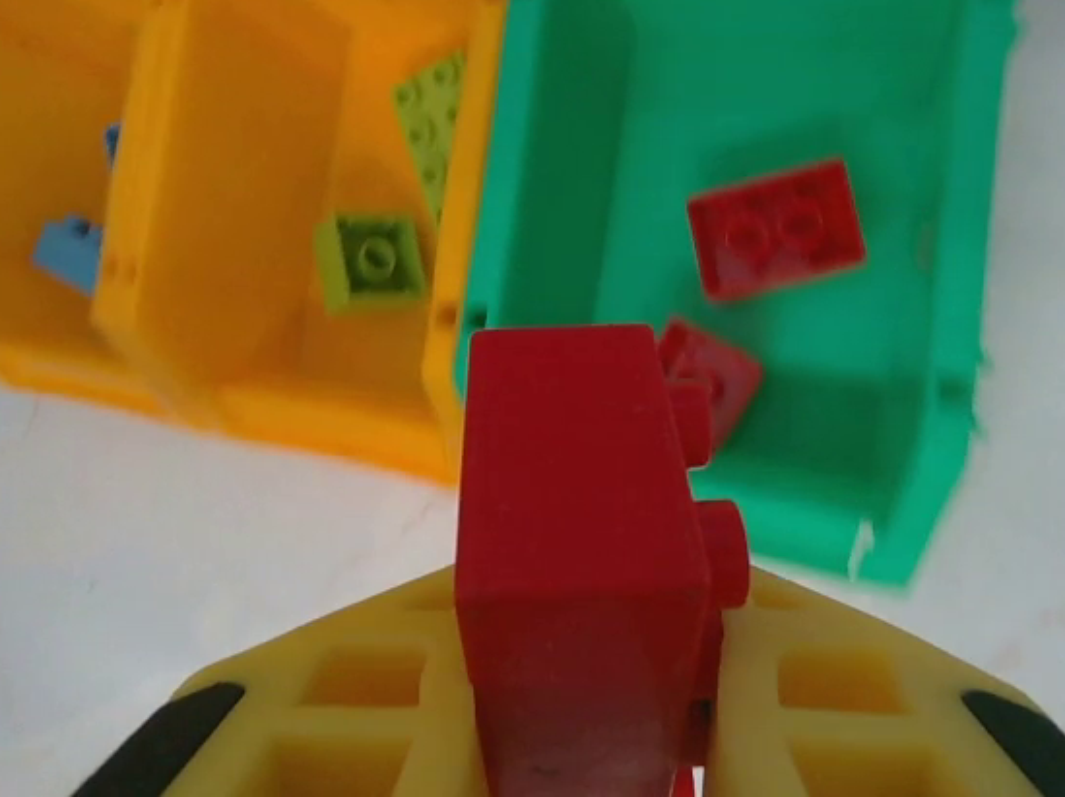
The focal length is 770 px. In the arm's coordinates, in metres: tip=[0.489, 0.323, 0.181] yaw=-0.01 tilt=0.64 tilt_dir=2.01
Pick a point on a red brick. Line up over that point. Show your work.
Red brick: pixel (582, 545)
Going straight down, the gripper lands at: (729, 498)
Gap right in the image ~ 0.009 m (as if seen from straight overhead; perspective puts the point's pixel left of the landing spot)
Gap up in the image ~ 0.014 m (as if seen from straight overhead; perspective puts the point's pixel below the landing spot)
Image right, in the arm's axes = (cos(yaw), sin(yaw)) = (cos(-0.01), sin(-0.01)) = (1.000, -0.010)
Image up, in the arm's axes = (-sin(yaw), cos(yaw)) = (0.010, 1.000)
Move = gap right * image right + gap up * image up = 0.009 * (1.000, -0.010) + 0.014 * (0.010, 1.000) = (0.009, 0.014) m
Target = tip + move = (0.489, 0.323) + (0.009, 0.014) = (0.498, 0.337) m
Distance to move = sqrt(0.009**2 + 0.014**2) = 0.017 m
Already lined up (within 0.02 m)? 0.017 < 0.02, so yes
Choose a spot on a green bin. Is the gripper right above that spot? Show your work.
Green bin: pixel (788, 41)
Going straight down, the gripper lands at: (729, 498)
Gap right in the image ~ 0.016 m
Gap up in the image ~ 0.143 m
Image right, in the arm's axes = (cos(yaw), sin(yaw)) = (cos(-0.01), sin(-0.01)) = (1.000, -0.010)
Image up, in the arm's axes = (-sin(yaw), cos(yaw)) = (0.010, 1.000)
Move = gap right * image right + gap up * image up = 0.016 * (1.000, -0.010) + 0.143 * (0.010, 1.000) = (0.017, 0.143) m
Target = tip + move = (0.489, 0.323) + (0.017, 0.143) = (0.506, 0.466) m
Distance to move = sqrt(0.017**2 + 0.143**2) = 0.144 m
Lined up (within 0.02 m)? 0.144 >= 0.02, so no
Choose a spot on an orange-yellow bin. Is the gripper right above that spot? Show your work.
Orange-yellow bin: pixel (262, 119)
Going straight down, the gripper lands at: (729, 498)
Gap right in the image ~ -0.164 m
Gap up in the image ~ 0.126 m
Image right, in the arm's axes = (cos(yaw), sin(yaw)) = (cos(-0.01), sin(-0.01)) = (1.000, -0.010)
Image up, in the arm's axes = (-sin(yaw), cos(yaw)) = (0.010, 1.000)
Move = gap right * image right + gap up * image up = -0.164 * (1.000, -0.010) + 0.126 * (0.010, 1.000) = (-0.163, 0.128) m
Target = tip + move = (0.489, 0.323) + (-0.163, 0.128) = (0.326, 0.451) m
Distance to move = sqrt((-0.163)**2 + 0.128**2) = 0.207 m
Lined up (within 0.02 m)? 0.207 >= 0.02, so no
